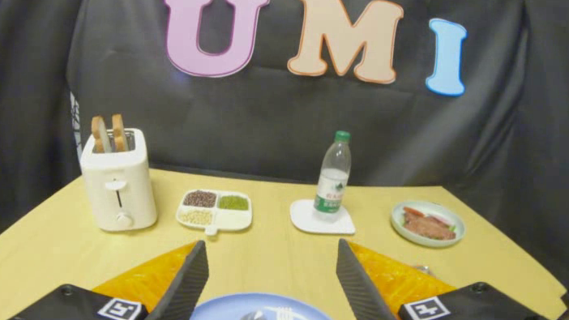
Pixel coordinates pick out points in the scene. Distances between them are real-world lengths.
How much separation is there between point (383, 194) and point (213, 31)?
27.84 inches

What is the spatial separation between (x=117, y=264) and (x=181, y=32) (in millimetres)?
669

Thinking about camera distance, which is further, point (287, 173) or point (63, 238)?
point (287, 173)

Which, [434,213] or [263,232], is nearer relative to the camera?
[263,232]

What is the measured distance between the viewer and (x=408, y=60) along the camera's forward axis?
2.269ft

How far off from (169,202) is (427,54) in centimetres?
86.8

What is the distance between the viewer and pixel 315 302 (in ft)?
1.12

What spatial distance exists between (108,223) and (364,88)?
74.6 centimetres

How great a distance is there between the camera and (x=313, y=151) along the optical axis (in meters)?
0.79

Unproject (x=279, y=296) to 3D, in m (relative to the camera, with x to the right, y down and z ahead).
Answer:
(-0.006, 0.208, 0.310)

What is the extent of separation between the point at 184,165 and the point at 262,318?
2.017ft

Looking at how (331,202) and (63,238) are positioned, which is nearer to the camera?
(63,238)

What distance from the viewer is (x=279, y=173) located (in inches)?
32.08

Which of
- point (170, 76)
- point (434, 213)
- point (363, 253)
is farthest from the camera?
point (170, 76)

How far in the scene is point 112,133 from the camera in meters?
0.46

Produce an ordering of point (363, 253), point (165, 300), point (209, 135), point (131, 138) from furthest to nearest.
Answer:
point (209, 135) > point (131, 138) > point (363, 253) > point (165, 300)

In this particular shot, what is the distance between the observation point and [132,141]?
19.26 inches

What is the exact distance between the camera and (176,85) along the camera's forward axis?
2.248 feet

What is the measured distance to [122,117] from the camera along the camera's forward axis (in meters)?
0.70

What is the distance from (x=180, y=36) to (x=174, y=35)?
18 mm

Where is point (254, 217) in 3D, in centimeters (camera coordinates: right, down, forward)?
(-6.4, 14.1, 55.2)

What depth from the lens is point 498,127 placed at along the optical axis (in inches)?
29.95

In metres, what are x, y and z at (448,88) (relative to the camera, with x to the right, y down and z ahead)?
(0.546, -0.259, 0.728)
